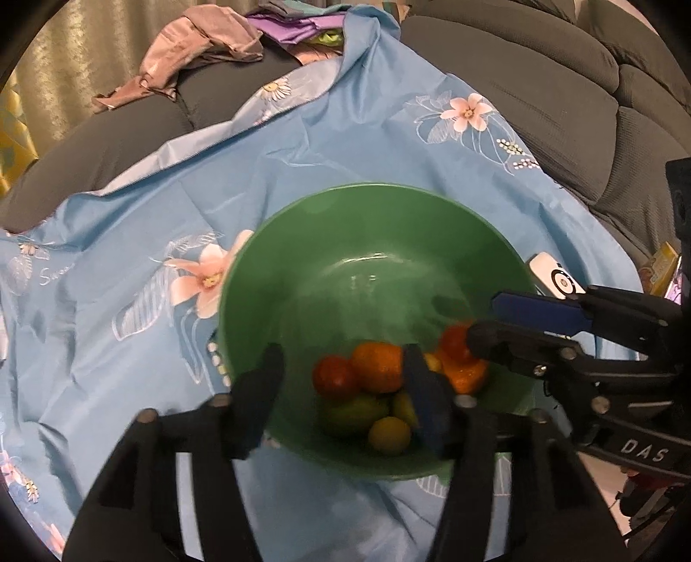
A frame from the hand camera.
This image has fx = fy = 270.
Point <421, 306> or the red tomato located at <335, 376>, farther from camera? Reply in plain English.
Point <421, 306>, I'd say.
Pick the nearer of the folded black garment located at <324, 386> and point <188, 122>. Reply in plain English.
This image doesn't seem to have a folded black garment in it.
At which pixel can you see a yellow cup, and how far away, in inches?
I don't see any yellow cup in this image.
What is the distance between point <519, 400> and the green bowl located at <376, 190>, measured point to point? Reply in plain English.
Approximately 7 inches.
